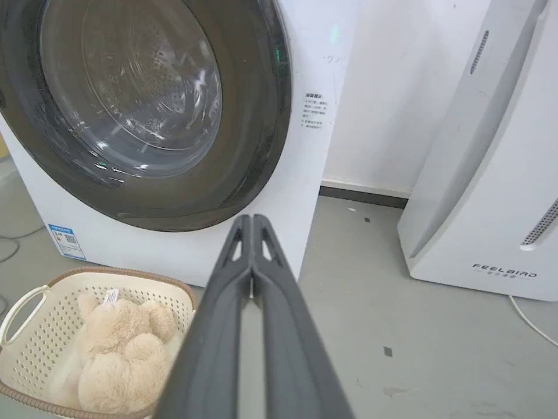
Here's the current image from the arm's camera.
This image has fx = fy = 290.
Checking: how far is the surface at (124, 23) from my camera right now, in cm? 39.1 centimeters or so.
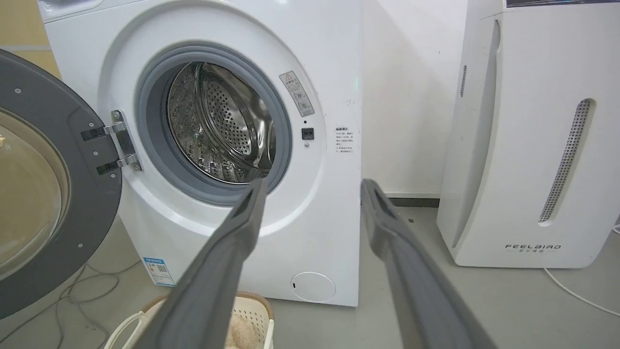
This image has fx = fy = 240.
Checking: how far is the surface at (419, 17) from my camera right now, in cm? 74.2 centimeters or so.
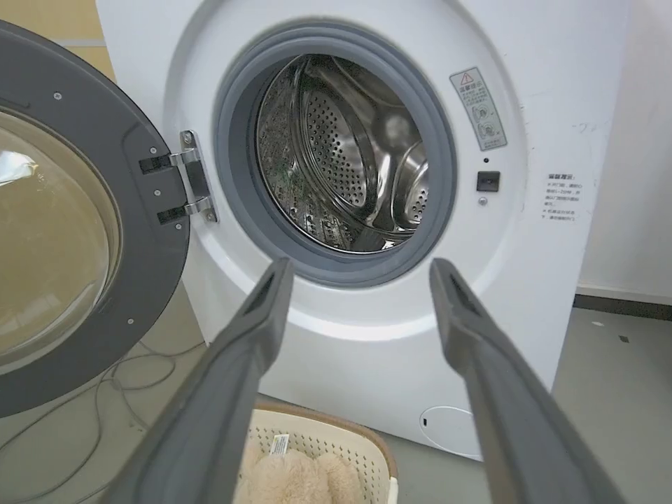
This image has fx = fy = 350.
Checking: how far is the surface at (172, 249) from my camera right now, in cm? 51.5 centimeters or so.
